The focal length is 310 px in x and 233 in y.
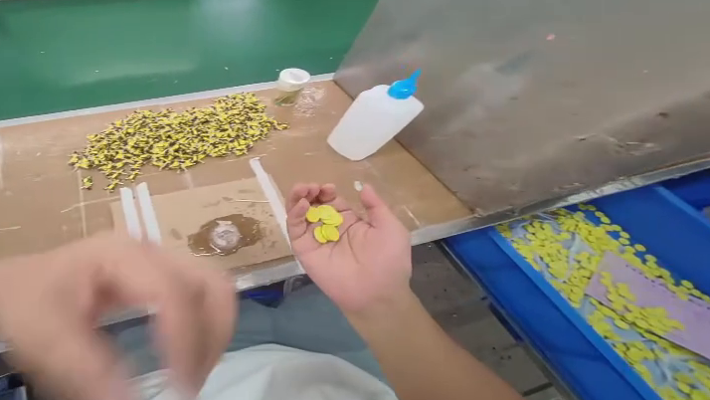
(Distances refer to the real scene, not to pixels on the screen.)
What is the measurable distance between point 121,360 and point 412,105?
1.449 ft

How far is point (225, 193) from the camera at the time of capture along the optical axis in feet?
1.42

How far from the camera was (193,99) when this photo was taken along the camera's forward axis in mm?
491

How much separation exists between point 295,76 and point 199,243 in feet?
1.25

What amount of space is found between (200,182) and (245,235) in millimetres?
118

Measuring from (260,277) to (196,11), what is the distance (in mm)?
946

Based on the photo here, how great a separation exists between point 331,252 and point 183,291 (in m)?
0.19

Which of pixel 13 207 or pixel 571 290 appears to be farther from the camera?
pixel 571 290

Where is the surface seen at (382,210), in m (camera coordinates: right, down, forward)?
(0.021, 0.011, 0.328)

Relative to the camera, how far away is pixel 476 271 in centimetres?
81.1

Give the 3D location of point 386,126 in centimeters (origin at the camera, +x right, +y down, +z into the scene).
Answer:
(4.4, -13.2, 47.4)

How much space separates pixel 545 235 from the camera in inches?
37.35

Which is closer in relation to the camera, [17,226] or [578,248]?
[17,226]

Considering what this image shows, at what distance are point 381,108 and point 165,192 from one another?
33.1 cm

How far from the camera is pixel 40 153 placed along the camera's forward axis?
0.34 m

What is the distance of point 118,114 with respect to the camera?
41.7 cm

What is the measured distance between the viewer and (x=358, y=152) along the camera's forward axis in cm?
53.7

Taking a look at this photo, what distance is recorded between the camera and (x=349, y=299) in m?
0.30

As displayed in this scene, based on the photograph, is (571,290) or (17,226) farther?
(571,290)

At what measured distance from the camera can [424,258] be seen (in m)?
1.42

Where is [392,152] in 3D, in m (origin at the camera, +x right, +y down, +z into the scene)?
(0.059, -0.103, 0.581)
